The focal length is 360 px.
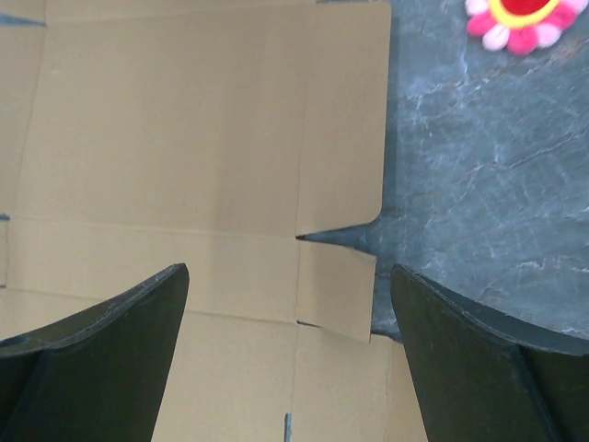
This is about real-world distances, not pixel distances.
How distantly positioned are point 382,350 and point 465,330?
0.161m

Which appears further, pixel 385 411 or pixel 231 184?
pixel 231 184

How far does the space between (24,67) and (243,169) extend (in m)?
0.244

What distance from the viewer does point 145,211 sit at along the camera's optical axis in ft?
0.934

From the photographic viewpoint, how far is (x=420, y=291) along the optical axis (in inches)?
4.53

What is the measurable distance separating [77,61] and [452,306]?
1.192 feet

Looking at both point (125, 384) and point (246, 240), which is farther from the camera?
point (246, 240)

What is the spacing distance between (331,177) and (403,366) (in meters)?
0.134

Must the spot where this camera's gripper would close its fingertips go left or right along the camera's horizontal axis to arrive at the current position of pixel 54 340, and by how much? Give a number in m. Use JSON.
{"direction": "left", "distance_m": 0.048}

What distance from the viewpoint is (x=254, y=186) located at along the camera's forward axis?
0.877 feet

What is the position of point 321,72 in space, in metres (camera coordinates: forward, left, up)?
(0.266, -0.021, 0.111)

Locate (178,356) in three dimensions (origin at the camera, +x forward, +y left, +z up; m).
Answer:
(0.265, 0.085, -0.100)

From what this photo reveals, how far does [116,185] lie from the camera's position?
0.294m

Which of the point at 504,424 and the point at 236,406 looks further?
the point at 236,406

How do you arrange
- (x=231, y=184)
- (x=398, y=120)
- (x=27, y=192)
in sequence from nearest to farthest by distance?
(x=398, y=120), (x=231, y=184), (x=27, y=192)

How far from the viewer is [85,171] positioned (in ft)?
0.991

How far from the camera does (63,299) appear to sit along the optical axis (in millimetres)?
292

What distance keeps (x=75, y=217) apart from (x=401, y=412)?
0.289 meters

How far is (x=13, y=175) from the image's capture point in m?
0.319

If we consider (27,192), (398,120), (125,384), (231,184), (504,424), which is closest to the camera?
(504,424)

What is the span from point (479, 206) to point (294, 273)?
130 mm

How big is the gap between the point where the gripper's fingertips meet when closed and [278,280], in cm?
10.8

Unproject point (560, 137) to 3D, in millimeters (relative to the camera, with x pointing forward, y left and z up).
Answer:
(227, -170, 54)

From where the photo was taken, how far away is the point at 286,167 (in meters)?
0.264

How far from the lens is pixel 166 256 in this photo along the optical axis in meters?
0.276

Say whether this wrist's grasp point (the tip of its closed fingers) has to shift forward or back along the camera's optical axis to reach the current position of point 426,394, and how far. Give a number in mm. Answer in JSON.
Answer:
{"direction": "back", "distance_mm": 39}

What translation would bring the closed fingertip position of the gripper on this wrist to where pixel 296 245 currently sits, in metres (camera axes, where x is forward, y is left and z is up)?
(0.106, -0.005, 0.004)
